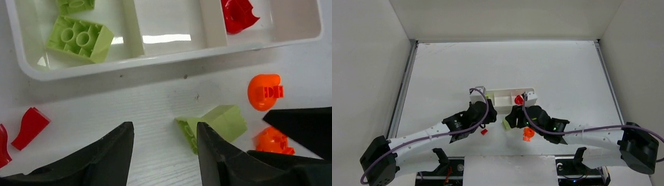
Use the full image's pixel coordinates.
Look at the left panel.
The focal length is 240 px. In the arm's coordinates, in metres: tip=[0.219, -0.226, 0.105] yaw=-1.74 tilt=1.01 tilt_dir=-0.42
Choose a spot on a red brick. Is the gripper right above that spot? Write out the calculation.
Red brick: at (238, 8)
Going straight down, the gripper lands at: (135, 123)
Error right in the image ≈ 0.110 m
Error up in the image ≈ 0.130 m
Image right, in the arm's axes = (cos(yaw), sin(yaw)) = (cos(-1.74), sin(-1.74)) = (-0.168, -0.986)
Image up, in the arm's axes = (-sin(yaw), cos(yaw)) = (0.986, -0.168)
Move = error right × image right + error up × image up = 0.110 × (-0.168, -0.986) + 0.130 × (0.986, -0.168) = (0.110, -0.130) m
Target = tip + move = (0.219, -0.226) + (0.110, -0.130) = (0.329, -0.356) m
Distance to move = √(0.110² + (-0.130)²) = 0.170 m
Lined up (within 0.02 m)? 0.170 ≥ 0.02, so no
